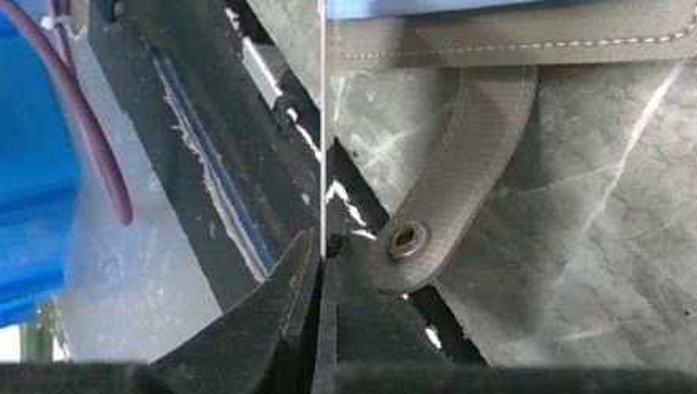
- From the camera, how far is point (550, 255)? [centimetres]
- I'd estimate 15.1 centimetres.
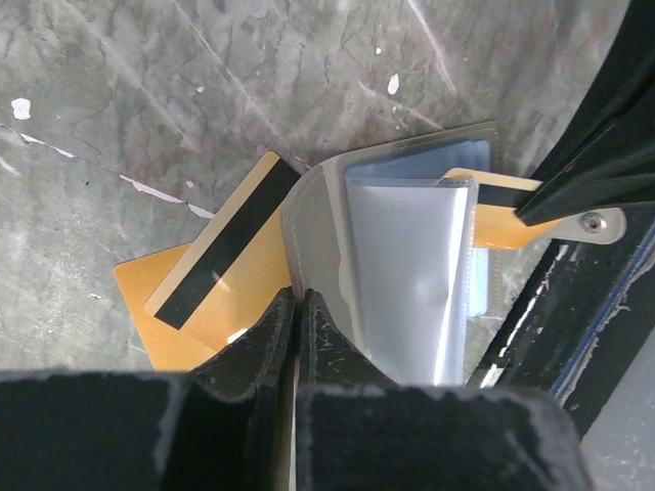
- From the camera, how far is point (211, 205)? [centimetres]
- I'd estimate 18.2 centimetres.
